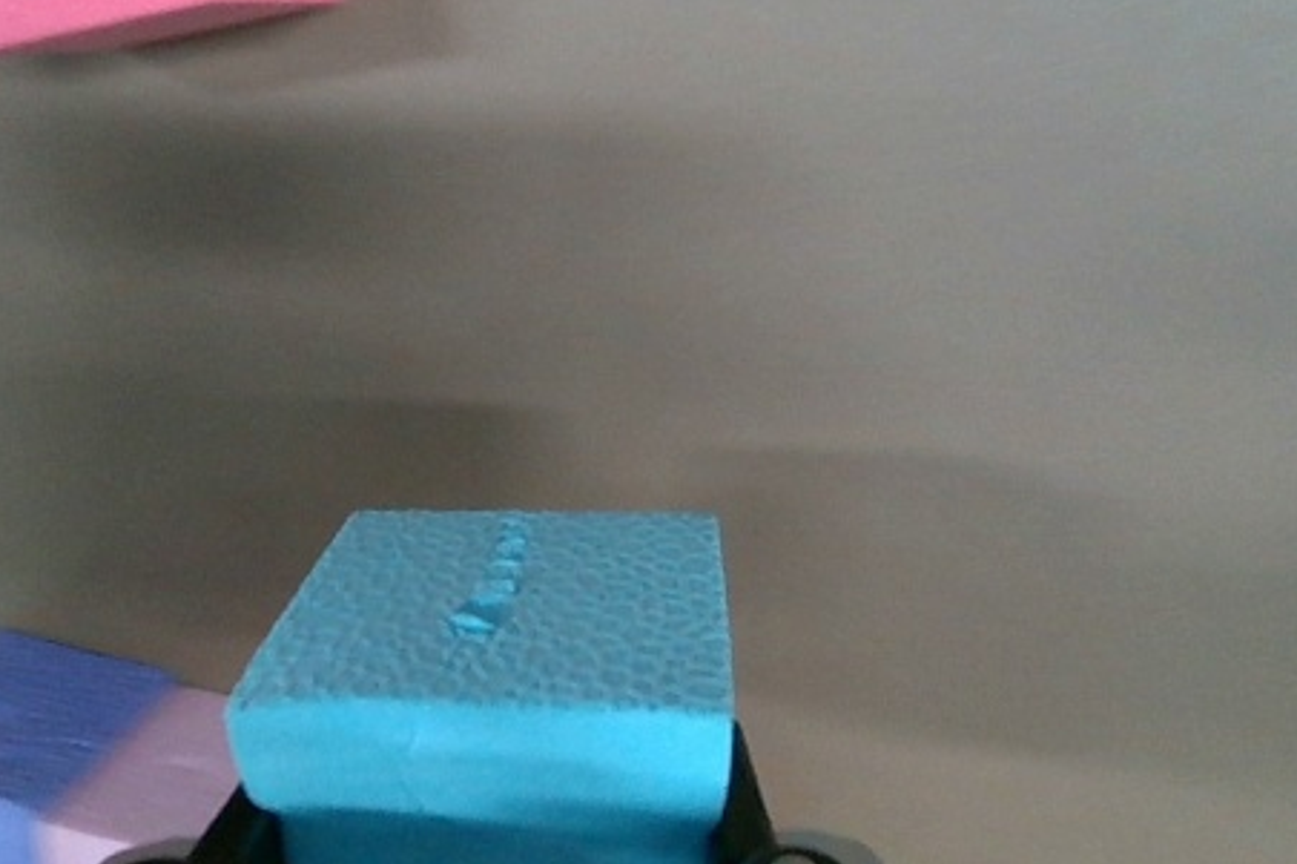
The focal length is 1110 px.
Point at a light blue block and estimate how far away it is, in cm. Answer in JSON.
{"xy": [480, 719], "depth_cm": 12.3}
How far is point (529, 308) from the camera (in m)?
0.261
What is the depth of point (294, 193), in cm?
26.6
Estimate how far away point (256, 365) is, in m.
0.282
